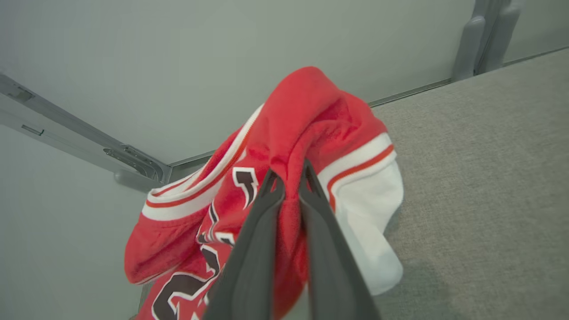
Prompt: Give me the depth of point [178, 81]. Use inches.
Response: Around 19.6 inches.

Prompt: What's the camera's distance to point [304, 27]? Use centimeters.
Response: Around 40.7 centimeters.

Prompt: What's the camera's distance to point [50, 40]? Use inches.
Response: Around 15.7 inches.

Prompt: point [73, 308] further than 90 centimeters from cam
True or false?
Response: False.

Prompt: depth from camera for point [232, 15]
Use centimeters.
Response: Around 38.3 centimeters.

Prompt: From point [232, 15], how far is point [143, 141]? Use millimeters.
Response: Around 507 millimeters.

